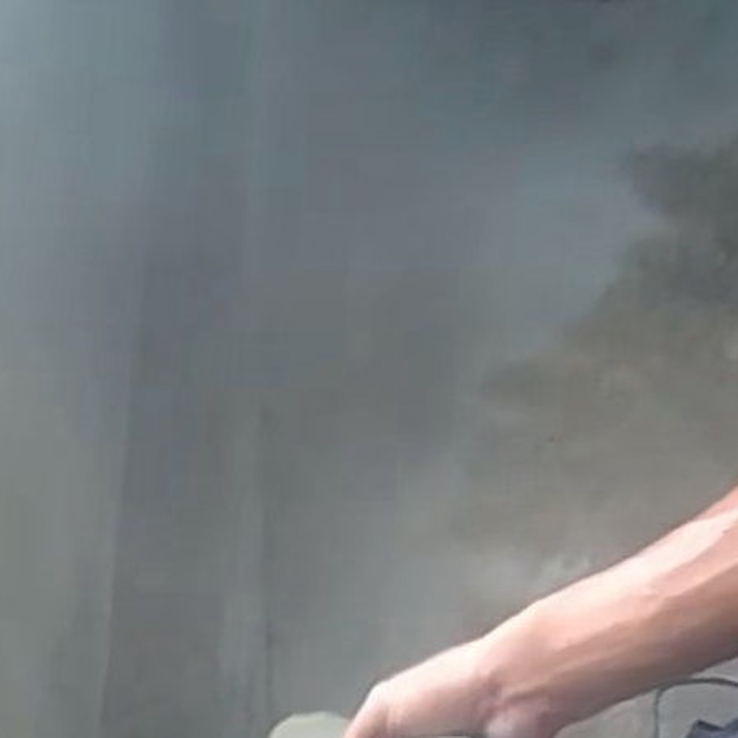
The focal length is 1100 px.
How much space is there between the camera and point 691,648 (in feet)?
1.617

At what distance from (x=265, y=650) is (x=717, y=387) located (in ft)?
2.728

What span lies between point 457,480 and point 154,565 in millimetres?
469

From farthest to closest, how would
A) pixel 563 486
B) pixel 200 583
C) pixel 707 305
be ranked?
pixel 707 305, pixel 563 486, pixel 200 583

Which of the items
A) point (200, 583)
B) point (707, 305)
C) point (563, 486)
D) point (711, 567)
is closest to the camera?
point (711, 567)

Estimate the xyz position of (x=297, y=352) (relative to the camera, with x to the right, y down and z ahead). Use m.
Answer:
(-0.111, -0.025, 1.680)

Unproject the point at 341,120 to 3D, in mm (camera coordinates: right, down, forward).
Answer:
(-50, -448, 1983)

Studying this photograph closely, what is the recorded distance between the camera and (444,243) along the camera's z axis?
1.873m

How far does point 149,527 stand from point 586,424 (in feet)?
2.267

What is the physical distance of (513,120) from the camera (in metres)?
2.065

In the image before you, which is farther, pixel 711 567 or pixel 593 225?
pixel 593 225

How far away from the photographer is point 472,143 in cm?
201.2

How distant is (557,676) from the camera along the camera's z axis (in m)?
0.504

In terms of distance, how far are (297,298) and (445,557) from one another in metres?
0.469

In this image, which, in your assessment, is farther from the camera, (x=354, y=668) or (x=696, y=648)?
(x=354, y=668)

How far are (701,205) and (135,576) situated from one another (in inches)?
47.16

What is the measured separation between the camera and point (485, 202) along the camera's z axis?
1935mm

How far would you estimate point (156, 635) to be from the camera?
1.431 m

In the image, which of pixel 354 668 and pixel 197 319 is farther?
pixel 197 319

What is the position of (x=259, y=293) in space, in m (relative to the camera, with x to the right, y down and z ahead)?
(-0.171, -0.117, 1.706)

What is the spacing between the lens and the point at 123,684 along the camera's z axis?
54.28 inches

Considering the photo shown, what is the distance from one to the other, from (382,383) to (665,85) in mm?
896

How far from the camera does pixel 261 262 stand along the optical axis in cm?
173.2
